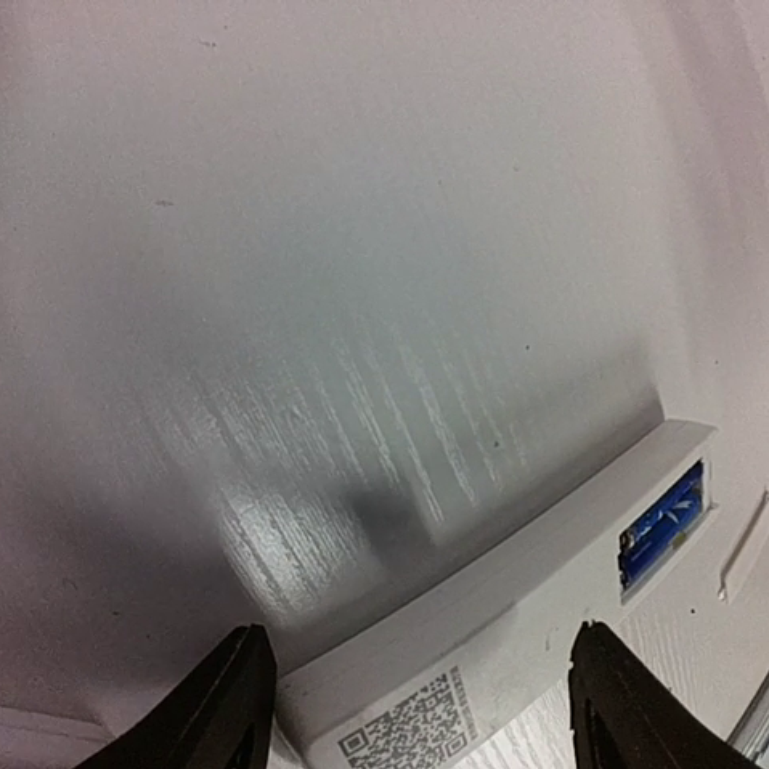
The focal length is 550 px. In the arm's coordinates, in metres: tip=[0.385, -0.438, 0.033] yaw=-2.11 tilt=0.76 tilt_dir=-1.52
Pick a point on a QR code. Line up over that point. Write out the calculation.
QR code: at (429, 726)
Going straight down, the gripper lands at: (412, 655)
Gap right in the picture ≈ 0.001 m
Gap up in the picture ≈ -0.016 m
Picture right, in the arm's axes = (cos(yaw), sin(yaw)) = (cos(-2.11), sin(-2.11)) = (-0.513, -0.858)
Picture up, in the arm's axes = (-sin(yaw), cos(yaw)) = (0.858, -0.513)
Move = gap right · picture right + gap up · picture up = 0.001 · (-0.513, -0.858) + (-0.016) · (0.858, -0.513) = (-0.014, 0.007) m
New position = tip + move = (0.385, -0.438) + (-0.014, 0.007) = (0.371, -0.431) m
Distance to move = √((-0.014)² + 0.007²) = 0.016 m
Lined up already (within 0.02 m)? 0.016 < 0.02, so yes
